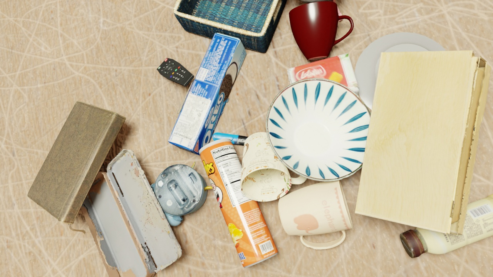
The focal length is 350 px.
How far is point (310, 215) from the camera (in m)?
0.532
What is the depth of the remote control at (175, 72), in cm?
67.4
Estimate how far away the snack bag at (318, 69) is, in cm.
64.0
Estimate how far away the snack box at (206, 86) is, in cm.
66.0
